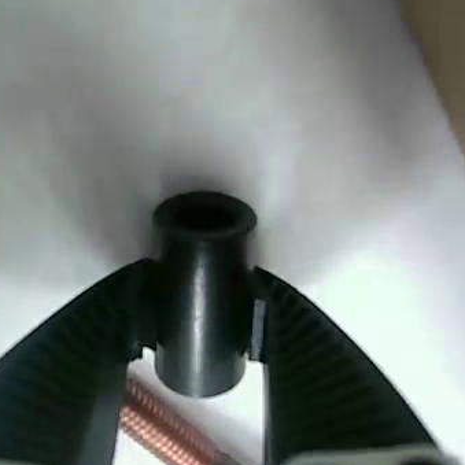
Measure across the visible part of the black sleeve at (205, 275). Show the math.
Physical size ~ 3.6 cm
Opposite edges: (205, 191), (205, 397)
Apparent size = 397 - 191 = 206 px
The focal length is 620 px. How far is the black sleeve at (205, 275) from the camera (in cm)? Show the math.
Distance = focal length * physical size / apparent size = 620 * 3.6 / 206 = 10.8 cm
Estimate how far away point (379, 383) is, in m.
0.091
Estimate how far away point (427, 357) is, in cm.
11.9
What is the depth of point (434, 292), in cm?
11.2
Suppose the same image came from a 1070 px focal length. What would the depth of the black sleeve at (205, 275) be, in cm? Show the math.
Distance = focal length * physical size / apparent size = 1070 * 3.6 / 206 = 18.7 cm
